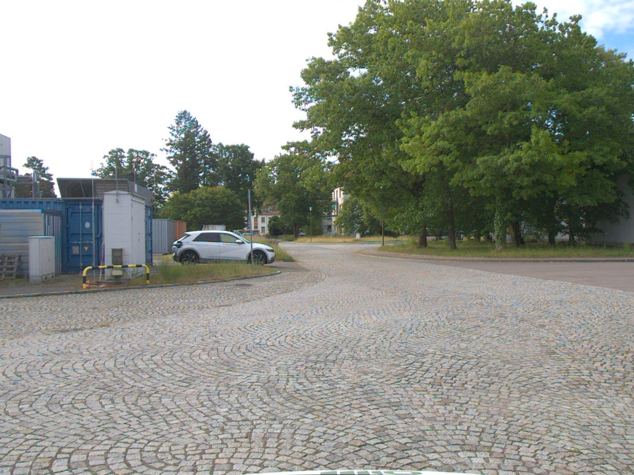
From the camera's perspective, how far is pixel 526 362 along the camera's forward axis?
25.4 ft

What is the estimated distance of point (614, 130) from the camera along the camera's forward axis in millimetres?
35335

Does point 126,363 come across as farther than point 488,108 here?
No

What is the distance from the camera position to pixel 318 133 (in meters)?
46.2

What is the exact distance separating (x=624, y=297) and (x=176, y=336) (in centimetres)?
987

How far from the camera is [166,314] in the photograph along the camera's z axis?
550 inches

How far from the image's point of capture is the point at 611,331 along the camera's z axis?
9.63 m

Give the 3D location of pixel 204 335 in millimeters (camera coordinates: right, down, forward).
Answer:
(-1719, 1428, 9839)

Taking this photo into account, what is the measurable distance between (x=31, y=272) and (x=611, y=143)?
26.5 meters

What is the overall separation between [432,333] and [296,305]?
4.66 meters

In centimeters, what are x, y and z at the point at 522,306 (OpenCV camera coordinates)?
(410, 132, 1263)

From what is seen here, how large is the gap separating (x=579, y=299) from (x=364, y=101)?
30.0 m

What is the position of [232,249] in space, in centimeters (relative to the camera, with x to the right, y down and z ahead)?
(-377, 52, 2869)

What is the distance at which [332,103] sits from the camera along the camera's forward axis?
137 ft

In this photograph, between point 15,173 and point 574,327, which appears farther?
point 15,173

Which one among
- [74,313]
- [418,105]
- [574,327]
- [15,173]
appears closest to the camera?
[574,327]

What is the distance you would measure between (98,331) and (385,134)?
29263mm

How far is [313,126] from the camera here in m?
44.1

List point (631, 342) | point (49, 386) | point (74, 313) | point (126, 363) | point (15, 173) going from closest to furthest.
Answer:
point (49, 386)
point (126, 363)
point (631, 342)
point (74, 313)
point (15, 173)

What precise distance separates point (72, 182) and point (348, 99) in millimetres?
19648

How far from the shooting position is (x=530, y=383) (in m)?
6.79

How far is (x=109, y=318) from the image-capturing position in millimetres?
13399

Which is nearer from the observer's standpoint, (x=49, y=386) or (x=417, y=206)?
(x=49, y=386)
